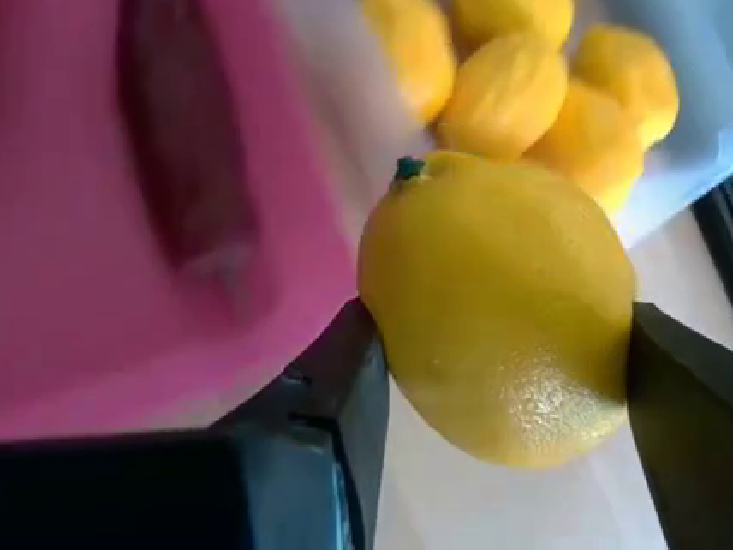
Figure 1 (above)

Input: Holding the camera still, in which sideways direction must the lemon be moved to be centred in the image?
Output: left
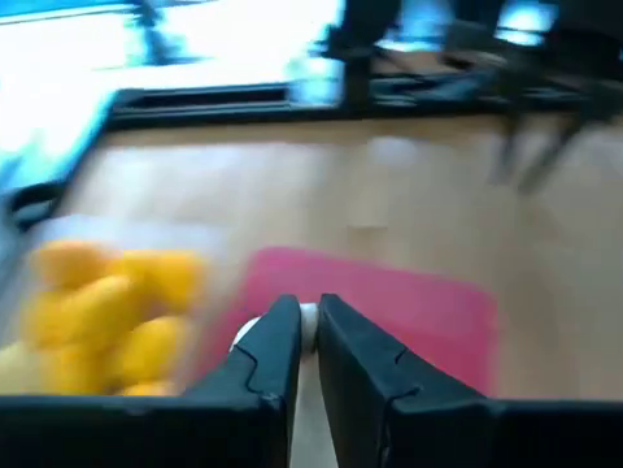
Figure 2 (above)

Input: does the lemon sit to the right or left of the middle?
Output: left
